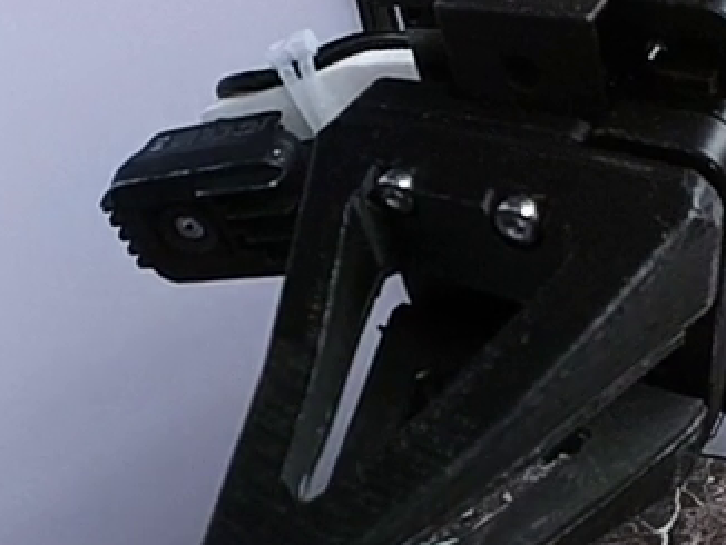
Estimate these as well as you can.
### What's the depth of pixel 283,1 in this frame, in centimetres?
74

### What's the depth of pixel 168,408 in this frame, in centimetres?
63

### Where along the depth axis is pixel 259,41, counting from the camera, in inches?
28

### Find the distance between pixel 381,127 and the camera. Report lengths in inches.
5

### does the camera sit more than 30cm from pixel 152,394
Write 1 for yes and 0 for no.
1

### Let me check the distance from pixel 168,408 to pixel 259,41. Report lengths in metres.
0.36

